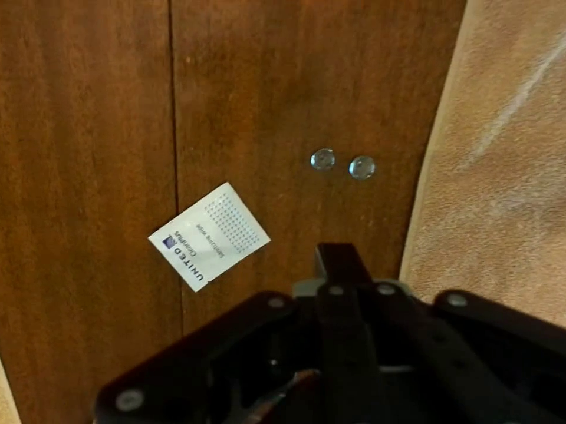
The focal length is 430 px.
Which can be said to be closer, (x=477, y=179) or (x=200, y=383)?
(x=200, y=383)

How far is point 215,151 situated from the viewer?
0.335 meters

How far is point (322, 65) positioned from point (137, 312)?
0.838 ft

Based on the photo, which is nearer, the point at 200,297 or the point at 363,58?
the point at 363,58

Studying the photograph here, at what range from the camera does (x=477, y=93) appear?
0.350 meters

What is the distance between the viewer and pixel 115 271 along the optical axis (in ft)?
1.160

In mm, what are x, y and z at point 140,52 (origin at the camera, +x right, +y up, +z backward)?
(-102, 114, -304)

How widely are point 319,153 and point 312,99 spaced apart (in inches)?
1.66

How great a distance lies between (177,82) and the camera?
0.314 meters

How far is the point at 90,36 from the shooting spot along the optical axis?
0.294 meters

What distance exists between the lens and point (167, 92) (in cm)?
31.6

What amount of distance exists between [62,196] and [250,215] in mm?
147

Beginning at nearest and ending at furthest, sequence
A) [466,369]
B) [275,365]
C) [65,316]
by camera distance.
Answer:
[466,369] < [275,365] < [65,316]

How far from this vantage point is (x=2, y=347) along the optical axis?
1.172 ft

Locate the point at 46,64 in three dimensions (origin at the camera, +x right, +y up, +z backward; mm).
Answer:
(-165, 103, -295)

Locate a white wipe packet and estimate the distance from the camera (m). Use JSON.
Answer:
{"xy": [210, 237], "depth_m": 0.354}

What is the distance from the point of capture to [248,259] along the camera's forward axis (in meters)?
0.370

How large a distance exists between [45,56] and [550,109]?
1.269 ft
